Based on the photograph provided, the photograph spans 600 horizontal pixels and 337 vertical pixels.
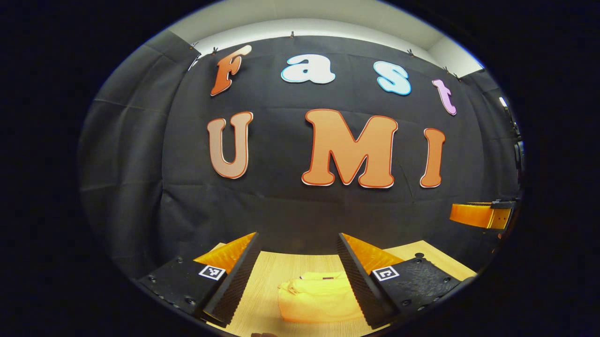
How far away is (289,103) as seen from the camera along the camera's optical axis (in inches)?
21.21

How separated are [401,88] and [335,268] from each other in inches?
37.23

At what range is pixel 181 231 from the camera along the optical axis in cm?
57.7

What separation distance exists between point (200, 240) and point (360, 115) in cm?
105.5

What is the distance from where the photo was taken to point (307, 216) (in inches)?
22.85

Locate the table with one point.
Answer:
[267,281]

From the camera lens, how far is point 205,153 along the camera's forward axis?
65.4 cm

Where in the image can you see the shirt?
(318, 297)

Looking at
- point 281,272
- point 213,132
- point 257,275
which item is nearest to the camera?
point 257,275

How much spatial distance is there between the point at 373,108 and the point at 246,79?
23.30 inches

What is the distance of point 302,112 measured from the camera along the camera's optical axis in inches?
20.99

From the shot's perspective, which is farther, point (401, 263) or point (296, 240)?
point (296, 240)

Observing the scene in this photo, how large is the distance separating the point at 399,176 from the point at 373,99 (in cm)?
37.0

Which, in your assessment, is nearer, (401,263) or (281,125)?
(401,263)

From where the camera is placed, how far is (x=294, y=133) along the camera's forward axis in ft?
1.788

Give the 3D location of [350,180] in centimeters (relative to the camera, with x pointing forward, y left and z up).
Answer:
(53.5, -19.0, -3.5)

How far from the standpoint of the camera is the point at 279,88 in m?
0.542

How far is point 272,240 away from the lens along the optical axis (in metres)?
0.617

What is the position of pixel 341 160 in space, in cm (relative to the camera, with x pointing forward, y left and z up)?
(52.7, -15.1, 4.7)
